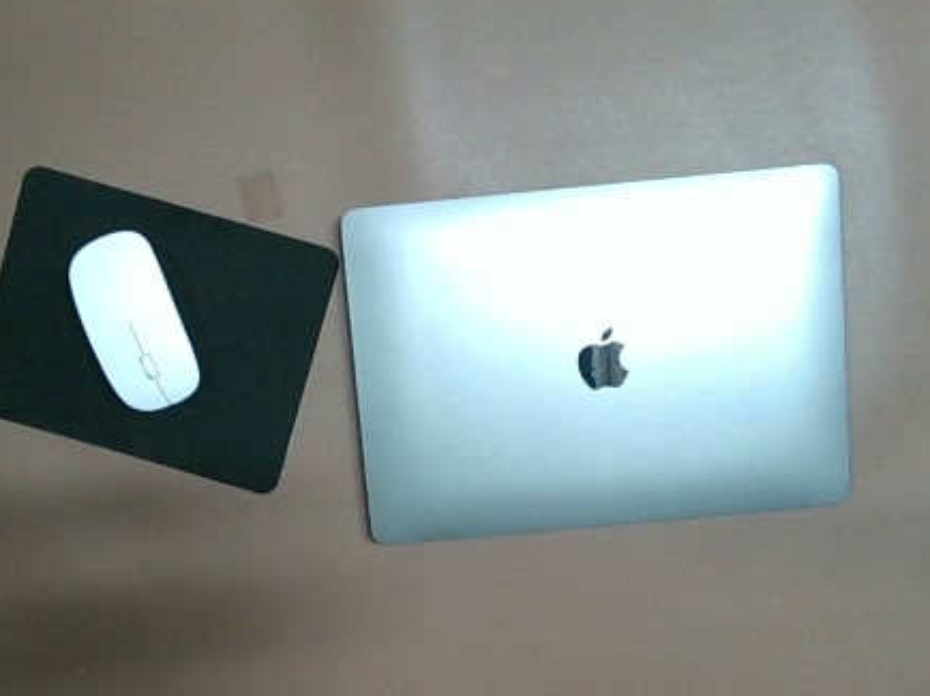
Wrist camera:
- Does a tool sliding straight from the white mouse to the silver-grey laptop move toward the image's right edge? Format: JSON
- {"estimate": "yes"}
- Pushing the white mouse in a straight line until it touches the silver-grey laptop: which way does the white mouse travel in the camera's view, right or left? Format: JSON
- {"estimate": "right"}
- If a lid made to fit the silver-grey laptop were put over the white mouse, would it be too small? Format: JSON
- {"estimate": "no"}
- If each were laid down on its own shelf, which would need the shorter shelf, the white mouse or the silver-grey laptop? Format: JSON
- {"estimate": "the white mouse"}
